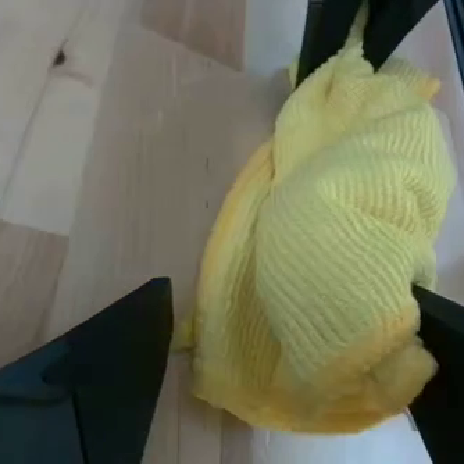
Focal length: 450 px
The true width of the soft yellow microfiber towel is 5.3 cm.
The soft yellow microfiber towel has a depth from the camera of 8.5 cm.
